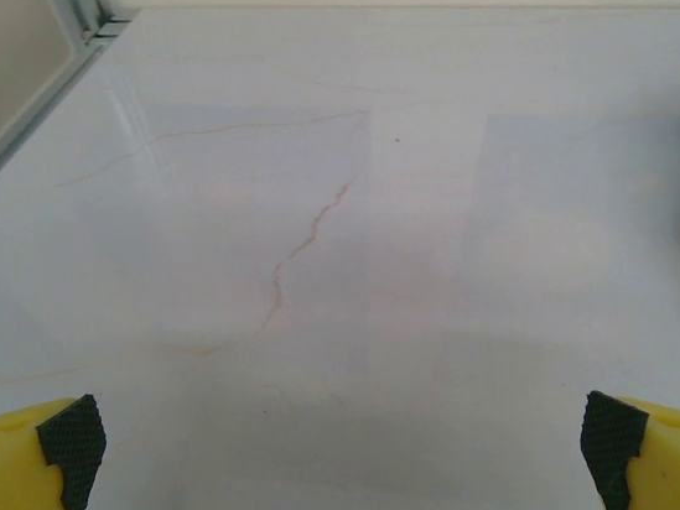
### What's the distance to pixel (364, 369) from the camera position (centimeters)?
19.2 cm.

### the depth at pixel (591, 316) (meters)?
0.203 m.

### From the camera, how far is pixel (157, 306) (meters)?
0.215 m.

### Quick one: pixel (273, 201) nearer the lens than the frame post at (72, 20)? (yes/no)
Yes.

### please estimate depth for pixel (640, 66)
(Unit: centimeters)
32.5 cm.

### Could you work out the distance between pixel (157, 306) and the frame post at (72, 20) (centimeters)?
35.0 cm.

